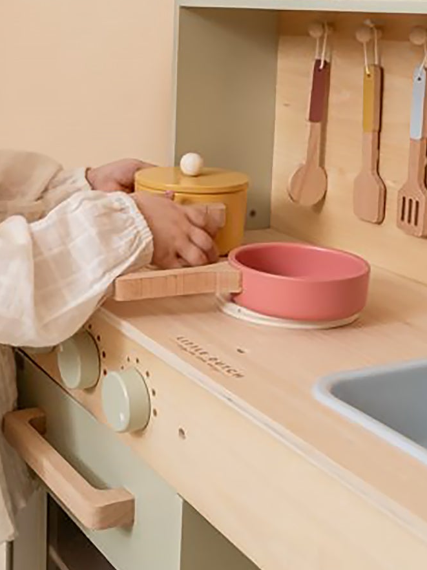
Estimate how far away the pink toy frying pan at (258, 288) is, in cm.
85.6
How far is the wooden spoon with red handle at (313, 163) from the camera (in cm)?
114.5
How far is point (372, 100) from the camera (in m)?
1.069
